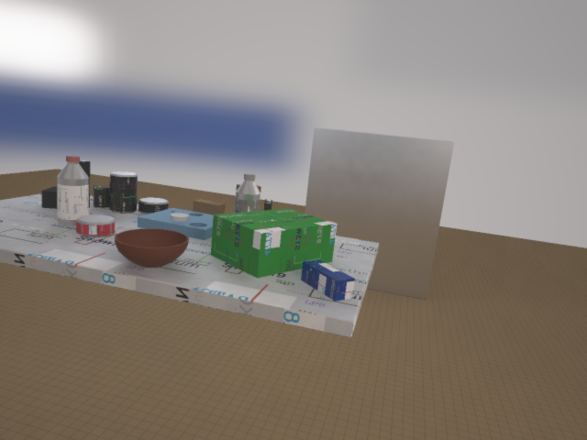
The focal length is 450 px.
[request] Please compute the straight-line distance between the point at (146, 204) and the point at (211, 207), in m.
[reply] 0.184
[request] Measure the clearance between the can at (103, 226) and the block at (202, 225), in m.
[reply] 0.069
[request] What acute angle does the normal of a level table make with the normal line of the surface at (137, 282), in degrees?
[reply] 89
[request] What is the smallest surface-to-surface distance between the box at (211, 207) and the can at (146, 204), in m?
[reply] 0.074
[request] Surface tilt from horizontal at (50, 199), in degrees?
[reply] 90
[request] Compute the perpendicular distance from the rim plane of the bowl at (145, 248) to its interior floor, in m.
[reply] 0.050
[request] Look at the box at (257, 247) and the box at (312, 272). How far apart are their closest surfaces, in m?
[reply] 0.049
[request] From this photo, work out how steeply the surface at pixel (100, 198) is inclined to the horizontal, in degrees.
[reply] 90
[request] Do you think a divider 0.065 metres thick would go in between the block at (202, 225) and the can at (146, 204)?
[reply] no
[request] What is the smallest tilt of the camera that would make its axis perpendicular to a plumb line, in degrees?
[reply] 12
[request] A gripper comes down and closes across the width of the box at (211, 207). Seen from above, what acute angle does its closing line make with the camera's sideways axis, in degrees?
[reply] 66
